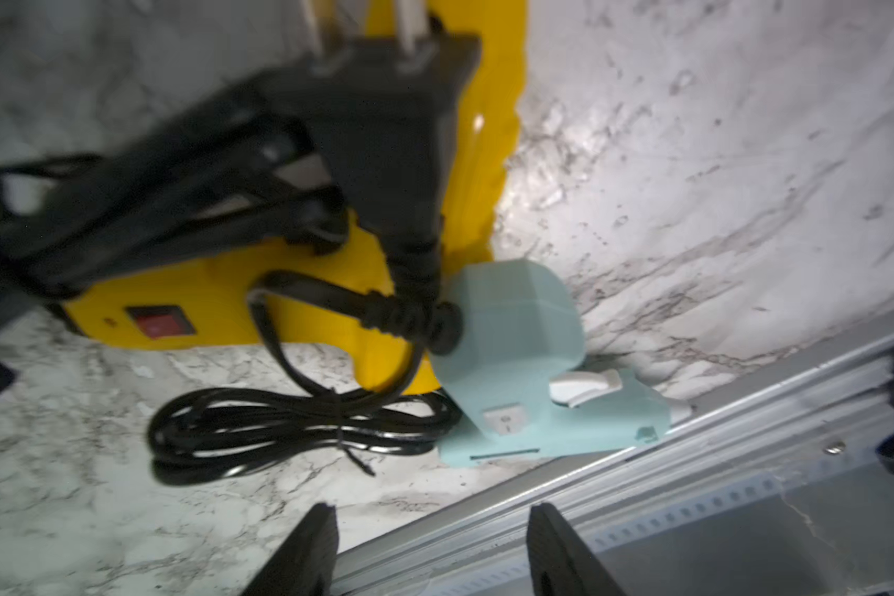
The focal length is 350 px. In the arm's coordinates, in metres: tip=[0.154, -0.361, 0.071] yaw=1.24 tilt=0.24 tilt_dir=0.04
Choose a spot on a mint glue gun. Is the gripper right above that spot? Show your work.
Mint glue gun: pixel (511, 327)
Where the gripper would land: (418, 430)
Offset right in the picture: about 0.018 m
Offset up in the picture: about 0.055 m
Picture right, in the arm's axes = (cos(yaw), sin(yaw)) = (cos(1.24), sin(1.24)) = (0.325, 0.946)
Picture up, in the arm's axes = (-sin(yaw), cos(yaw)) = (-0.946, 0.325)
Move = offset right * picture right + offset up * picture up = 0.018 * (0.325, 0.946) + 0.055 * (-0.946, 0.325) = (-0.046, 0.035) m
New position = tip + move = (0.154, -0.361) + (-0.046, 0.035) = (0.108, -0.326) m
Distance to move = sqrt((-0.046)^2 + 0.035^2) = 0.058 m
Lined up (within 0.02 m)? 0.058 >= 0.02, so no
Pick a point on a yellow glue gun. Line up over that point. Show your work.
Yellow glue gun: pixel (216, 305)
Where the gripper would land: (418, 430)
Offset right in the picture: about -0.050 m
Offset up in the picture: about 0.046 m
Picture right, in the arm's axes = (cos(yaw), sin(yaw)) = (cos(1.24), sin(1.24)) = (0.325, 0.946)
Picture up, in the arm's axes = (-sin(yaw), cos(yaw)) = (-0.946, 0.325)
Move = offset right * picture right + offset up * picture up = -0.050 * (0.325, 0.946) + 0.046 * (-0.946, 0.325) = (-0.060, -0.032) m
New position = tip + move = (0.154, -0.361) + (-0.060, -0.032) = (0.094, -0.393) m
Distance to move = sqrt((-0.060)^2 + (-0.032)^2) = 0.068 m
Lined up before the move (within 0.02 m)? 0.068 >= 0.02, so no
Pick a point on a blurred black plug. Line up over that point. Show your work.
Blurred black plug: pixel (390, 126)
Where the gripper would land: (418, 430)
Offset right in the picture: about -0.004 m
Offset up in the picture: about 0.089 m
Picture right, in the arm's axes = (cos(yaw), sin(yaw)) = (cos(1.24), sin(1.24)) = (0.325, 0.946)
Picture up, in the arm's axes = (-sin(yaw), cos(yaw)) = (-0.946, 0.325)
Move = offset right * picture right + offset up * picture up = -0.004 * (0.325, 0.946) + 0.089 * (-0.946, 0.325) = (-0.085, 0.025) m
New position = tip + move = (0.154, -0.361) + (-0.085, 0.025) = (0.069, -0.336) m
Distance to move = sqrt((-0.085)^2 + 0.025^2) = 0.089 m
Lined up before the move (within 0.02 m)? 0.089 >= 0.02, so no
